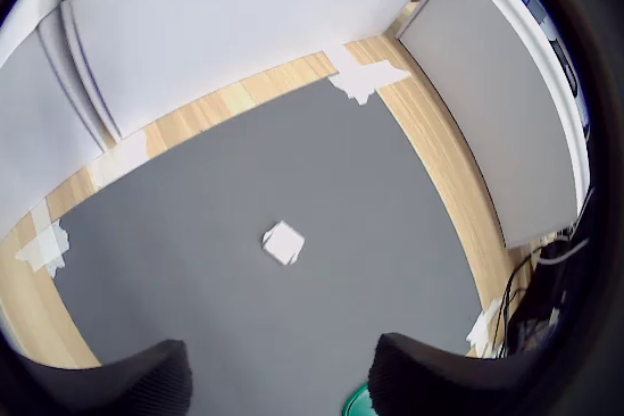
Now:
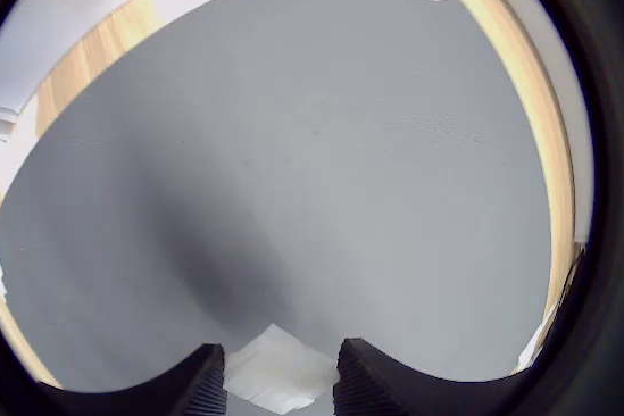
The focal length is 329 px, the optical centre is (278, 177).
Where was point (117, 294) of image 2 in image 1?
[203, 245]
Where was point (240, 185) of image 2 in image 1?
[271, 193]
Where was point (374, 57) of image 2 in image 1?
[327, 141]
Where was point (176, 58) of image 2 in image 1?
[242, 135]
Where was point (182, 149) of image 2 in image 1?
[246, 176]
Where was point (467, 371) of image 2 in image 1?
[404, 318]
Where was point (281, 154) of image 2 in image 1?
[288, 181]
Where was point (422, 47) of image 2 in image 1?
[352, 135]
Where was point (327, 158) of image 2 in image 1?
[306, 184]
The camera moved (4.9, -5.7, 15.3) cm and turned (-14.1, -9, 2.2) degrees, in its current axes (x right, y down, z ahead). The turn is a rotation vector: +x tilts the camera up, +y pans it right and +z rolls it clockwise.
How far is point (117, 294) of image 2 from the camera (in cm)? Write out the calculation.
Same point in image 1: (203, 245)
Lens distortion: too large to triangulate
Depth ≈ 10.8 cm
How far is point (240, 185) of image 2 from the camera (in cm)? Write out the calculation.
Same point in image 1: (271, 193)
Lens distortion: small
With the camera's turn undone = (271, 193) rotated by (14.1, 9, -2.2) degrees = (323, 110)
Parallax in x = 323 − 240 = 83 px
Pixels from centre = 323 − 278 = 45 px
Depth = (focal length × move right − pixels from centre × move ahead) / parallax = (329 × 4.9 − 45 × 15.3) / 83 = (1612.1 − 688.5) / 83 = 923.6 / 83 = 11.1 cm
